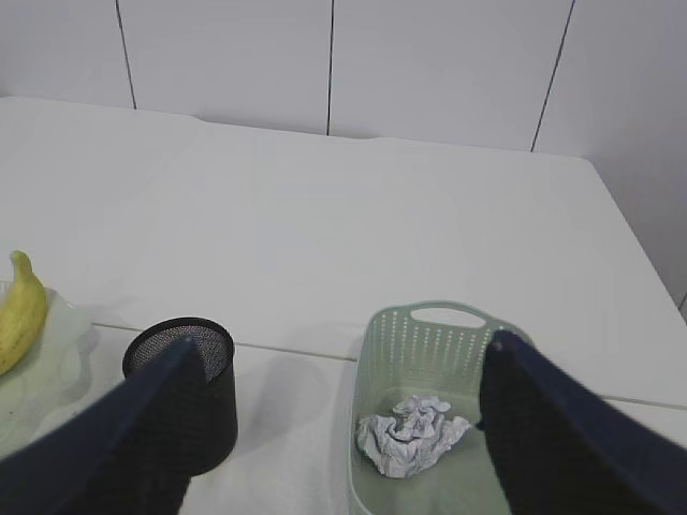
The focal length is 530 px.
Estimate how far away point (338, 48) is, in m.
0.95
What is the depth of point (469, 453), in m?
0.47
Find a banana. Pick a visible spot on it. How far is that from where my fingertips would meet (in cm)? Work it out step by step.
Where the fingertips would meet: at (340, 346), depth ≈ 12.1 cm
Banana: at (25, 308), depth ≈ 51.4 cm
Forward = object depth - fingertip depth = 51.4 - 12.1 = 39.3 cm
Right of the fingertips ≈ -30.8 cm
Down from the fingertips ≈ 4.4 cm
Straight-line distance = √(forward² + right² + down²) = √(39.3² + (-30.8)² + 4.4²) = 50.1 cm
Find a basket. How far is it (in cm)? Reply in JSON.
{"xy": [411, 356], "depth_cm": 51.5}
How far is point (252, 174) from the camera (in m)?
0.89
